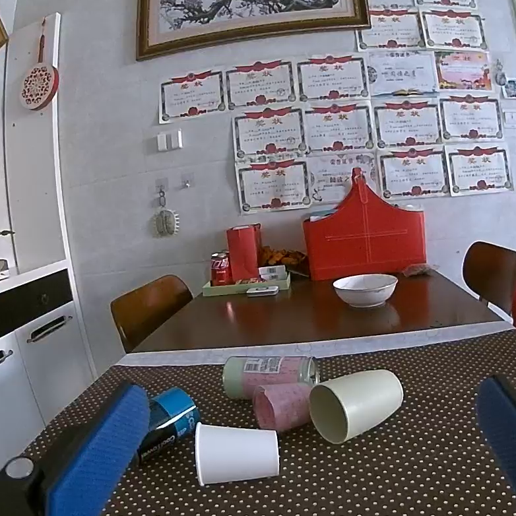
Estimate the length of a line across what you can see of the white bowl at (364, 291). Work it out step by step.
Physical span: about 14.9 cm
Edge pixels: (335, 290), (394, 290)
Apparent span = 394 - 335 = 59 px
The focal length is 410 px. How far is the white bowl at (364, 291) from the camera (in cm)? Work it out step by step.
Distance from the camera = focal length * physical span / apparent span = 410 * 14.9 / 59 = 103.5 cm
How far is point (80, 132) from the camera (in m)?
1.510
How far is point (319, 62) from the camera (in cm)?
146.0
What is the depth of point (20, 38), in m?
1.386
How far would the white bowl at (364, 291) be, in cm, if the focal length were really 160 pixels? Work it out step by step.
Distance from the camera = focal length * physical span / apparent span = 160 * 14.9 / 59 = 40.4 cm
